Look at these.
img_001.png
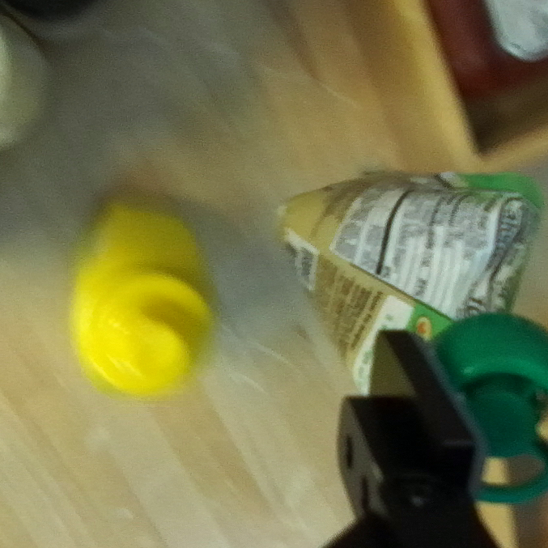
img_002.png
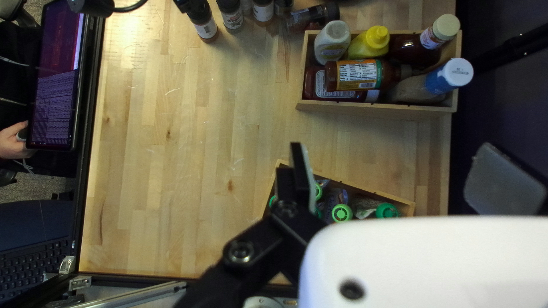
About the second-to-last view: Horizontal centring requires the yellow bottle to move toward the right.
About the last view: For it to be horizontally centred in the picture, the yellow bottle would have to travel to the left.
